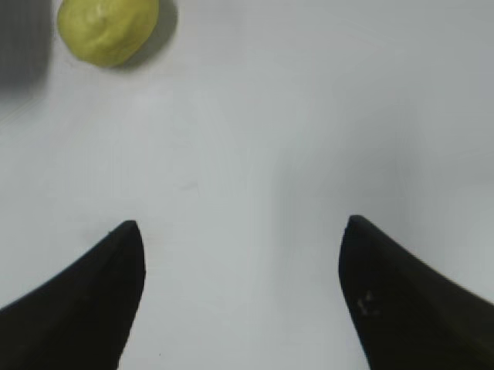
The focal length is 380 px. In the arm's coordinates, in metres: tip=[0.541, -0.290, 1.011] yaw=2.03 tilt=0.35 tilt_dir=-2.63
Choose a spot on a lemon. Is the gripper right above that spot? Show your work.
Lemon: pixel (107, 30)
Spot straight below the gripper: (245, 180)
Error right in the image ~ -0.097 m
Error up in the image ~ 0.114 m
Image right, in the arm's axes = (cos(yaw), sin(yaw)) = (cos(2.03), sin(2.03)) = (-0.443, 0.896)
Image up, in the arm's axes = (-sin(yaw), cos(yaw)) = (-0.896, -0.443)
Move = error right * image right + error up * image up = -0.097 * (-0.443, 0.896) + 0.114 * (-0.896, -0.443) = (-0.059, -0.137) m
Target = tip + move = (0.541, -0.290) + (-0.059, -0.137) = (0.482, -0.427) m
Distance to move = sqrt((-0.059)**2 + (-0.137)**2) = 0.149 m
Lined up (within 0.02 m)? 0.149 >= 0.02, so no
